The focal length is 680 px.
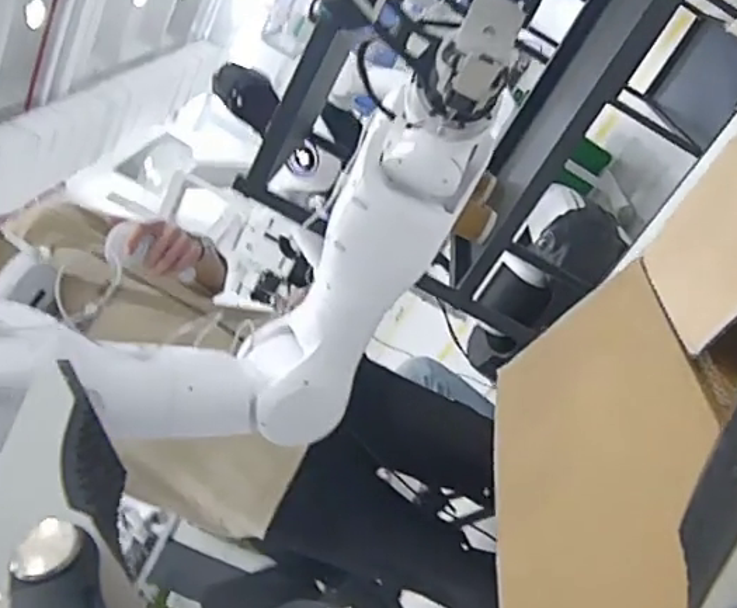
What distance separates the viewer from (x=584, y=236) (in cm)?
167.6

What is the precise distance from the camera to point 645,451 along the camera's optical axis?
11.29 inches

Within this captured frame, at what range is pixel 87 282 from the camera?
3.400 ft

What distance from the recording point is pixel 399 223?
595 mm

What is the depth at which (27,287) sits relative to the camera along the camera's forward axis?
1.028 metres

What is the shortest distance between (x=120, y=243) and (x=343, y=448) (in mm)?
463

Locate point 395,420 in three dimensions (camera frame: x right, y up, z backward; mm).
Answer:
(37, -212, -1148)

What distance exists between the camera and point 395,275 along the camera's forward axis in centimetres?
62.7

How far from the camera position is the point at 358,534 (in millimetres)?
1083

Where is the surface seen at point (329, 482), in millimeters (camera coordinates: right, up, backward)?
(-66, -287, -1062)

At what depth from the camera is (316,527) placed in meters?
1.060

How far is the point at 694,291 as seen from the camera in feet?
1.012

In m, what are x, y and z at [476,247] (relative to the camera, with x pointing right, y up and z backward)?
(0.151, 0.066, -0.996)
